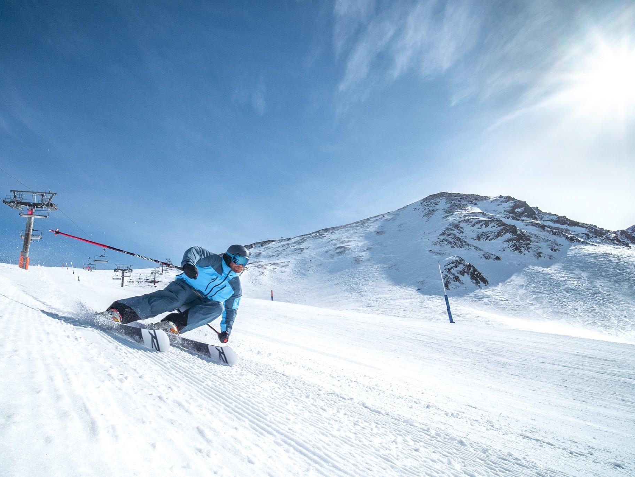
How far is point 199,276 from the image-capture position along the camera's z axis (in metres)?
4.04

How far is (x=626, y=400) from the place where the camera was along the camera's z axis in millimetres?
4166

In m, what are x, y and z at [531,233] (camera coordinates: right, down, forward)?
(34.87, -0.68, 44.43)

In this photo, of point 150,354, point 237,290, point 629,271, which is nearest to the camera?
point 150,354

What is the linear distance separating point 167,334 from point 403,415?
108 inches

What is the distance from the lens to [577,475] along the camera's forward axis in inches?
77.2

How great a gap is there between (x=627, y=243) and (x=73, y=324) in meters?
78.8

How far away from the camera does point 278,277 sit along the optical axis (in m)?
38.4

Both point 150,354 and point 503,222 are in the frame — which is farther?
point 503,222

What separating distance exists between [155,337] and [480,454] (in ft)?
10.0

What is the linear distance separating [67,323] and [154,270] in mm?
50007

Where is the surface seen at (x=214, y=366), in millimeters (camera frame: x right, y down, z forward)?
(-1020, 1280, 2846)

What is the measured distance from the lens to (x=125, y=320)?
3429 mm

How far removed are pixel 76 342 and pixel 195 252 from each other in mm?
1986

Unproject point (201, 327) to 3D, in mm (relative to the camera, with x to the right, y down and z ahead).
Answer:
(-2518, 1951, 6271)

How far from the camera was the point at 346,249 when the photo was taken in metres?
48.8

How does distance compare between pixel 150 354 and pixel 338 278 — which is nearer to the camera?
pixel 150 354

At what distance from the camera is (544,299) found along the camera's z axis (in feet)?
81.5

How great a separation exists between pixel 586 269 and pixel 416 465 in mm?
40994

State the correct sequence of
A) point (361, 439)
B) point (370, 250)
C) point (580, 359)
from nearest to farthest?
point (361, 439), point (580, 359), point (370, 250)

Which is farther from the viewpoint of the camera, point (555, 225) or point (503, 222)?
point (555, 225)

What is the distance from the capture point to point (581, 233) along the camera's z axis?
52.6 metres

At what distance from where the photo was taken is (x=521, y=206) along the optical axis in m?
69.0
